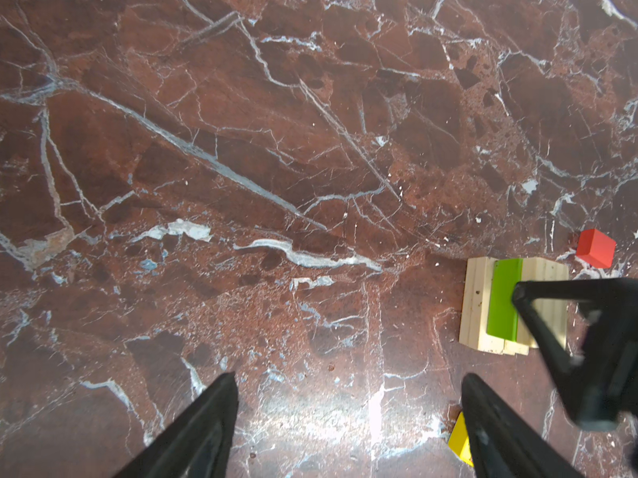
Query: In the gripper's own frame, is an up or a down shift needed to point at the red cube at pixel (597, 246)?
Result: down
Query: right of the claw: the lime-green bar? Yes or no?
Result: yes
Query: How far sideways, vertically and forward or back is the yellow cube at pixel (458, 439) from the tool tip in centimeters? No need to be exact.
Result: right 9cm, then down 16cm, then forward 7cm
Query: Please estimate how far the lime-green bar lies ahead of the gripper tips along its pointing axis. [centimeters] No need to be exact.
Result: ~10cm
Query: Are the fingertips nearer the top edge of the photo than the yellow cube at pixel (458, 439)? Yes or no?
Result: yes
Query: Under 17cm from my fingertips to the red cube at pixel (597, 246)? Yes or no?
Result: no
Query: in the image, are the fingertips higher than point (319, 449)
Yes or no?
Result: yes
